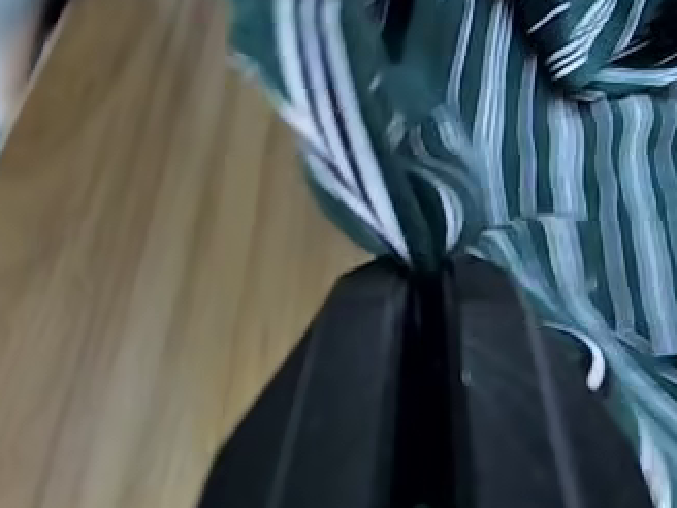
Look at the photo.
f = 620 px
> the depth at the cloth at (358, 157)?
Around 8.7 cm
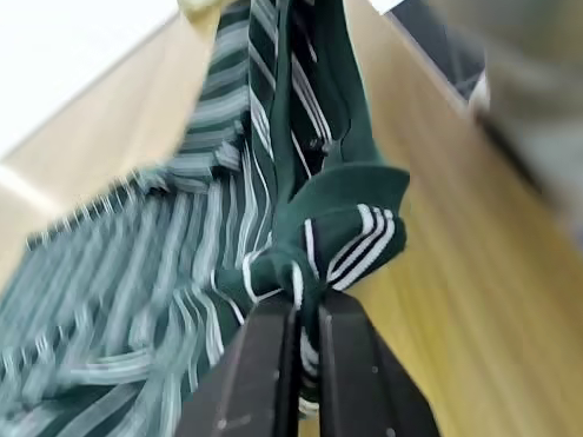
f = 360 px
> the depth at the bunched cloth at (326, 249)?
Around 9.4 cm
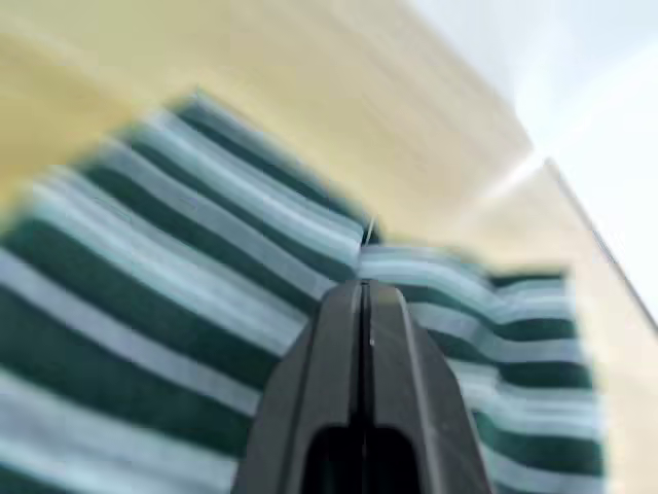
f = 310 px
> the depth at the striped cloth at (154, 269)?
Around 9.6 cm
